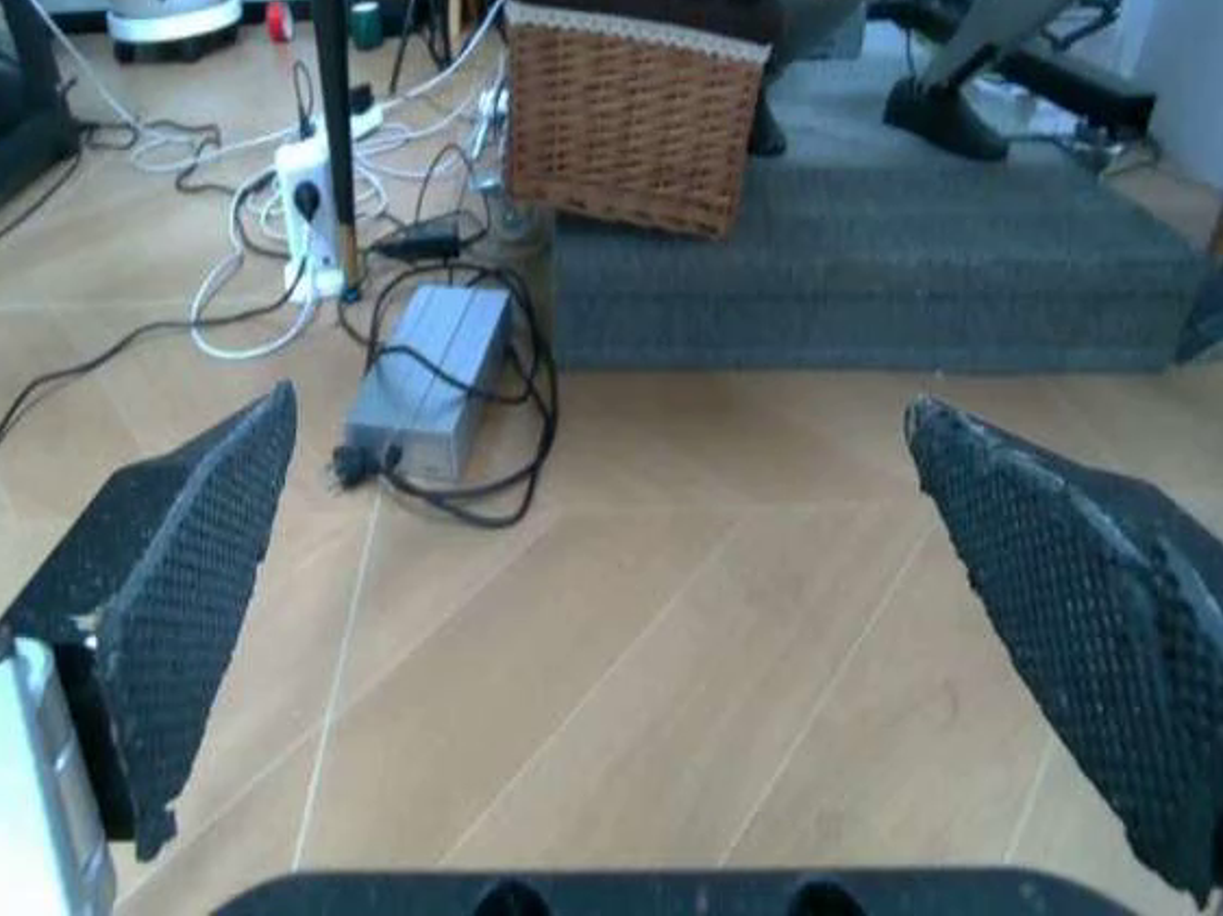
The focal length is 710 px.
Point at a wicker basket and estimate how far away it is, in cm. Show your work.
Pixel: (629, 109)
Opposite edges: (511, 100), (747, 141)
Size in the image = sqrt((747 - 511)^2 + (141 - 100)^2) = 240 px
Real size: about 28.7 cm
Depth = focal length * real size / size in the image = 710 * 28.7 / 240 = 84.9 cm
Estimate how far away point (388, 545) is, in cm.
72.7
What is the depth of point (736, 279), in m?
0.87
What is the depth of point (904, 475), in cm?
77.2
